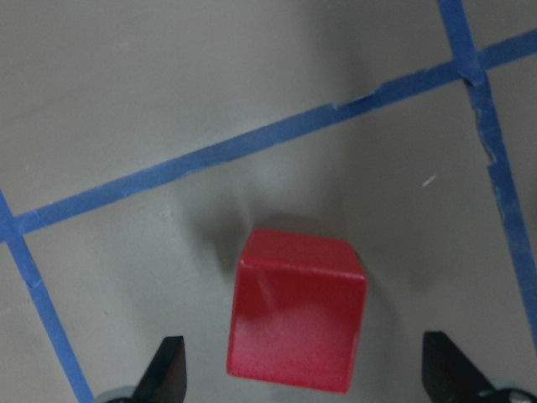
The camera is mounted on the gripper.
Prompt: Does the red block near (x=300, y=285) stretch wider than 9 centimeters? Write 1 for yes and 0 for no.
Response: 0

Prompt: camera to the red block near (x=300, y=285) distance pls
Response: Roughly 6 inches from the viewpoint.

